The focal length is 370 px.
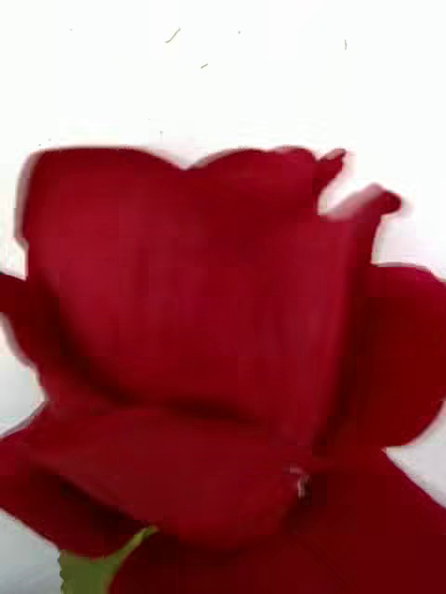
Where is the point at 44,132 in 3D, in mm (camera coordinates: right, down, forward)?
(-52, -50, 109)

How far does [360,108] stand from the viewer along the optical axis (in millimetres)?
105

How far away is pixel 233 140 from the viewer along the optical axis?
0.106m

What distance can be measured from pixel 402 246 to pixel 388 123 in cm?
3.6

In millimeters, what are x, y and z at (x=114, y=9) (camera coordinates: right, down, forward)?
(-31, -85, 106)

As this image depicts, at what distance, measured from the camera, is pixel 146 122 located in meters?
0.108

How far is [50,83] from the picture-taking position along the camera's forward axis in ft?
0.356

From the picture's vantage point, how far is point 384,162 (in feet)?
0.344

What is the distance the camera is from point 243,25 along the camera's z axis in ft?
0.344

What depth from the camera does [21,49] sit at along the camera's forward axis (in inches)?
4.26

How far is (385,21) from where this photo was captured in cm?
10.3

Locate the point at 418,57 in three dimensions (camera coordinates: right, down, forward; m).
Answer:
(0.057, -0.069, 0.103)

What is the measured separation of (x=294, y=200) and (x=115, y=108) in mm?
60

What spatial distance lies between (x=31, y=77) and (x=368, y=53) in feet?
0.327

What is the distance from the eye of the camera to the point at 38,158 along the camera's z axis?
109 mm

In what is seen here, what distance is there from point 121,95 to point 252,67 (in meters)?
0.039

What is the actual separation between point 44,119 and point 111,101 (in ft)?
0.069
